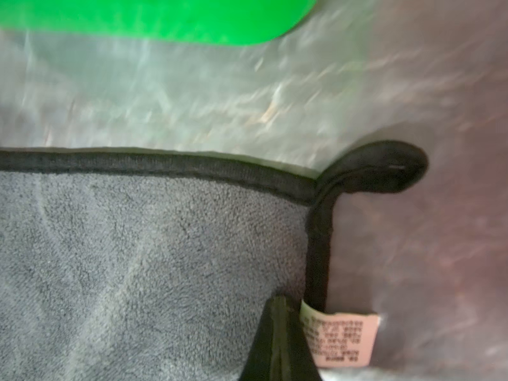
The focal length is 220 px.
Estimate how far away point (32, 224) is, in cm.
10.8
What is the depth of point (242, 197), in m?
0.095
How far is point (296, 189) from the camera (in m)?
0.091
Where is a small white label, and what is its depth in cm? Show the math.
Position in the image: (341, 335)
Opposite edges: (330, 367), (340, 313)
Size in the image = √((340 − 330)² + (367 − 313)²) = 55 px
Physical size ≈ 2.5 cm
Depth = focal length × physical size ÷ size in the image = 220 × 2.5 ÷ 55 = 10.0 cm
